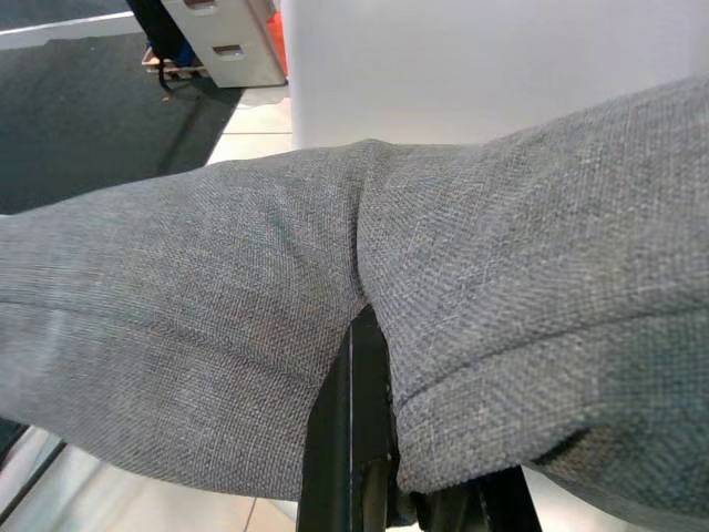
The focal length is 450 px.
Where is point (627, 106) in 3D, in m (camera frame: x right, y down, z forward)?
(0.045, -0.026, 0.074)

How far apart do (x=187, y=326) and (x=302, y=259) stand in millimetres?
32

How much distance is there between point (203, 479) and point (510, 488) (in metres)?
0.067

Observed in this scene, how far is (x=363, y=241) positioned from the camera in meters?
0.102

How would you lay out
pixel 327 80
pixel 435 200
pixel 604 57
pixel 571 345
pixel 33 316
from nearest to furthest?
pixel 571 345 < pixel 435 200 < pixel 33 316 < pixel 604 57 < pixel 327 80

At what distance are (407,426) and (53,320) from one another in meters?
0.103

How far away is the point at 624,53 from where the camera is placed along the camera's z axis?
1.003 feet

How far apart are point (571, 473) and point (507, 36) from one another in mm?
349

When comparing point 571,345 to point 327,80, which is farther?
point 327,80

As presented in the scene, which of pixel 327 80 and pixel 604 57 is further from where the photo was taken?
pixel 327 80

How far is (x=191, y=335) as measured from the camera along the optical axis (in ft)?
0.347

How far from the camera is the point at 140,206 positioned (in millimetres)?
131

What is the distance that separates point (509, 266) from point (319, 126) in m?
0.429

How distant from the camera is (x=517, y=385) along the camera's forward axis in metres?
0.058

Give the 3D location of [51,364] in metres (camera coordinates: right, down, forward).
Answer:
(-0.078, 0.027, 0.115)

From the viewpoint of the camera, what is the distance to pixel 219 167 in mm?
142

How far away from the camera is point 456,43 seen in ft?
1.173

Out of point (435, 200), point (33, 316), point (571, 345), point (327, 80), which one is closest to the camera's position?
point (571, 345)

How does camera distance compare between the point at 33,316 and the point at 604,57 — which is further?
the point at 604,57

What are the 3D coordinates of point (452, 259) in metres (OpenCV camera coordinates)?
(0.016, 0.000, 0.073)

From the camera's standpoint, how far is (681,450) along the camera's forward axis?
5.7cm

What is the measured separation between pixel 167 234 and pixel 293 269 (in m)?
0.038

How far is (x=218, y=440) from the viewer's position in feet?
0.318
